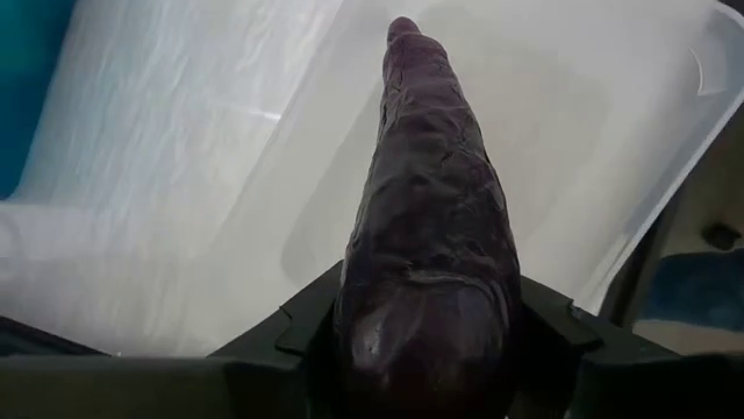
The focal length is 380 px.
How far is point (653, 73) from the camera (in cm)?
18.8
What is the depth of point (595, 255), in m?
0.196
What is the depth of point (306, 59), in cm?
20.4
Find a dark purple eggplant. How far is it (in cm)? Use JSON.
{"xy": [427, 314], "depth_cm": 5.9}
